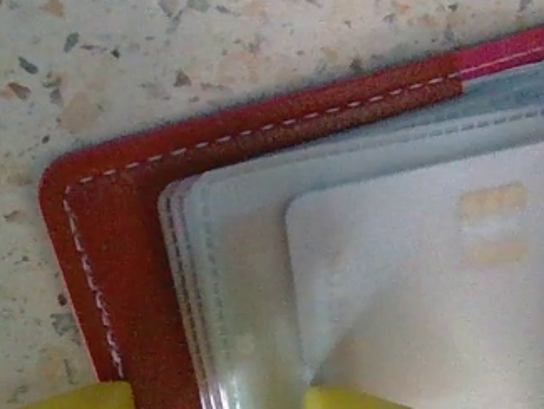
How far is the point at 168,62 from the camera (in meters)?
0.080

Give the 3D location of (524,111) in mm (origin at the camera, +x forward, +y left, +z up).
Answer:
(87, -33, 12)

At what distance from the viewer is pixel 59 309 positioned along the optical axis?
0.086m

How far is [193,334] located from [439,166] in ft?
0.127

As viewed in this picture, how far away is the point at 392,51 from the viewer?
91 mm

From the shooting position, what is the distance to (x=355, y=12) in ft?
0.285

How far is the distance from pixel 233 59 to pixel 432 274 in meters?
0.039

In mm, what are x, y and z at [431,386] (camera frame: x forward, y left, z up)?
(97, -23, -26)

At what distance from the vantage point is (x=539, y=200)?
9.0 centimetres

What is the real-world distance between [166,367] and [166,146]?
1.22 inches

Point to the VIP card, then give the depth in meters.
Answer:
(513, 279), 0.094 meters

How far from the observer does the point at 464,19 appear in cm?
9.3

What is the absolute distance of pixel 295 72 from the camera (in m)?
0.087

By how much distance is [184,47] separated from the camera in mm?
80

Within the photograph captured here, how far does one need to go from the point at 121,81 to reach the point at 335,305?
40 millimetres
